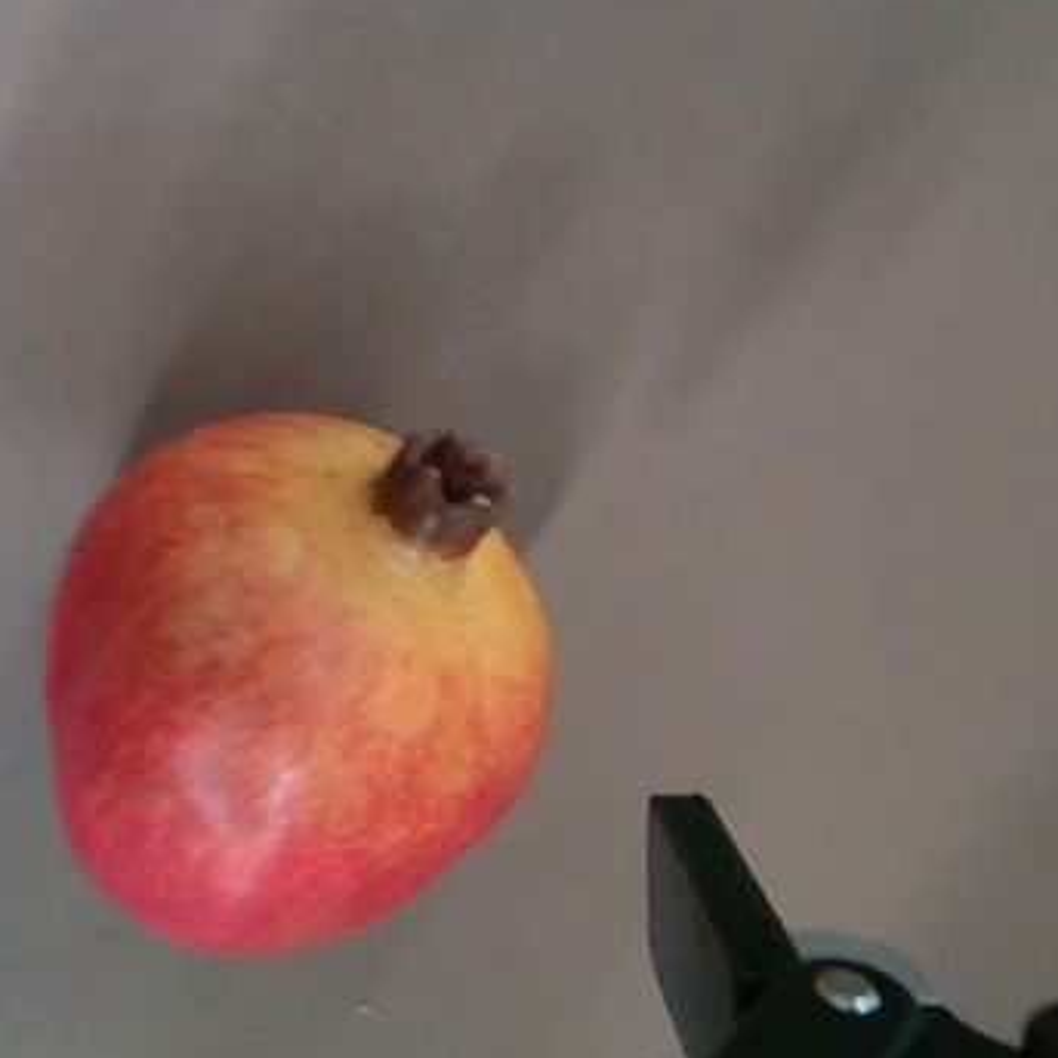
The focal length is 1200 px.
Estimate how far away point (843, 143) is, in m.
0.213
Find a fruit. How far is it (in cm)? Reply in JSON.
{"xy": [300, 658], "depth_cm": 14.8}
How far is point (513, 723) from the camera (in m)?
0.160
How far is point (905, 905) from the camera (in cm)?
27.9
